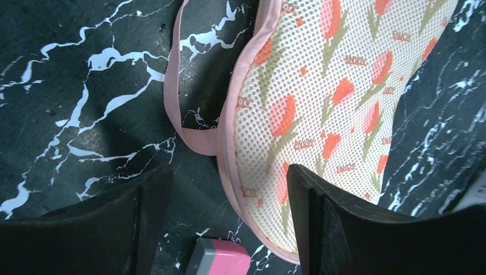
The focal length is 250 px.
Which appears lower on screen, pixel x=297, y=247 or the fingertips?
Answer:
pixel x=297, y=247
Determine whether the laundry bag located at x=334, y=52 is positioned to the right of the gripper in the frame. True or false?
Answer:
true
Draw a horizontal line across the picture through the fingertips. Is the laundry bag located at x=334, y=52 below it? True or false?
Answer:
false
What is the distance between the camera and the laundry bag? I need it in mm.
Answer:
roughly 177 mm
